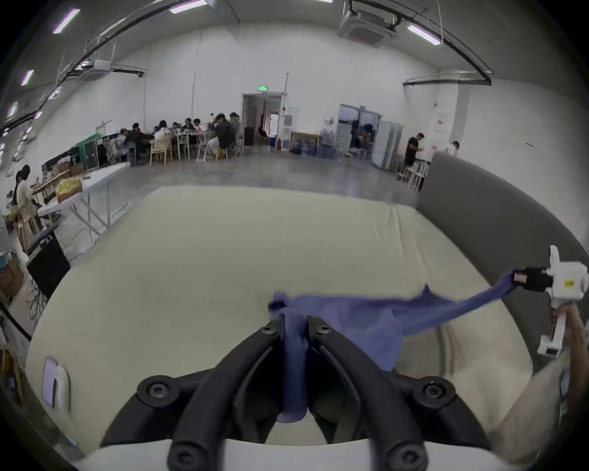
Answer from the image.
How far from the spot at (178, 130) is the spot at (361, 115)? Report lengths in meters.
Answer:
Roughly 6.424 m.
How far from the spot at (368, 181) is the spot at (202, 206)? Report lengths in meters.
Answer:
Roughly 3.960 m.
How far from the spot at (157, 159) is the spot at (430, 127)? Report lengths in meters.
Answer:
Roughly 10.135 m.
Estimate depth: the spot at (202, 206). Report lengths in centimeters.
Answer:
Roughly 86.8 cm.
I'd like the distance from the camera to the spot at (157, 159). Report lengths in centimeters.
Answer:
Roughly 386.8 cm.
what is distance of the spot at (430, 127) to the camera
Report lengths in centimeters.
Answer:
Roughly 547.8 cm.
